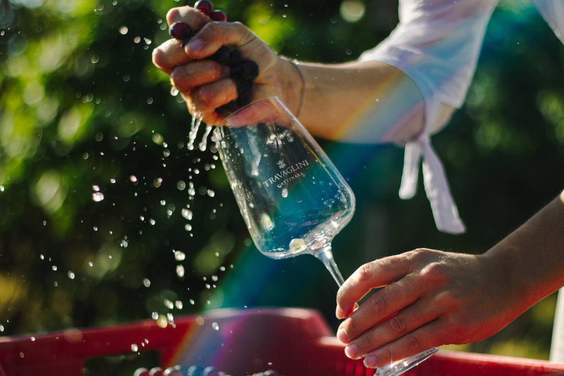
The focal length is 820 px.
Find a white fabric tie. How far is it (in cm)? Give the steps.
Pixel: (430, 184)
Endpoints: (409, 141), (454, 233)
Span in the image = √((454 - 409)² + (233 - 141)²) = 102 px
Physical span ≈ 9.3 cm
Depth = focal length × physical span / span in the image = 820 × 9.3 / 102 = 74.8 cm
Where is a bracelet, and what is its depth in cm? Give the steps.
Pixel: (303, 83)
Endpoints: (294, 59), (299, 116)
Span in the image = √((299 - 294)² + (116 - 59)²) = 57 px
Physical span ≈ 4.5 cm
Depth = focal length × physical span / span in the image = 820 × 4.5 / 57 = 64.7 cm
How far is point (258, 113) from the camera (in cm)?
51.4
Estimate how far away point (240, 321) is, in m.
0.723
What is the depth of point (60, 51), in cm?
94.1
